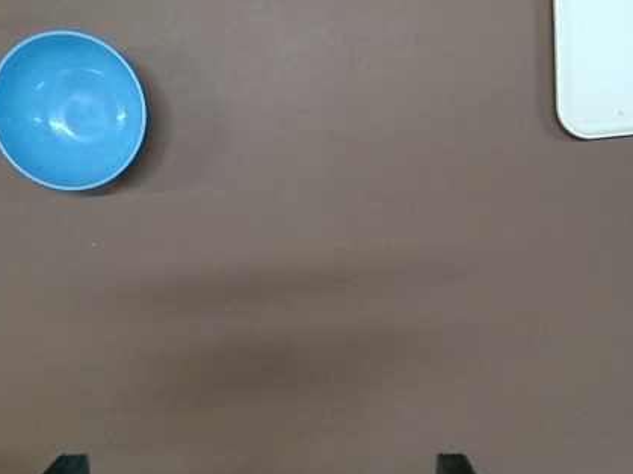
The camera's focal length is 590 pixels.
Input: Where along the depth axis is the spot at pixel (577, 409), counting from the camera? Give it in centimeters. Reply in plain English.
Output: The image puts the spot at pixel (577, 409) at a depth of 62.4 cm.
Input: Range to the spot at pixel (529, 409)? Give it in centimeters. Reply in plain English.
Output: In camera coordinates, the spot at pixel (529, 409) has a depth of 62.1 cm.
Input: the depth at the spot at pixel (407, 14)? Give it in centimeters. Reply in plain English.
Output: The spot at pixel (407, 14) sits 55.3 cm from the camera.
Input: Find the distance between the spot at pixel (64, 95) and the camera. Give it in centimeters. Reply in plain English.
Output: The distance from the camera to the spot at pixel (64, 95) is 53.3 cm.
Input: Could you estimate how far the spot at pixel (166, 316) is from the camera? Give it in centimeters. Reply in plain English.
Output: The spot at pixel (166, 316) is at a depth of 58.5 cm.
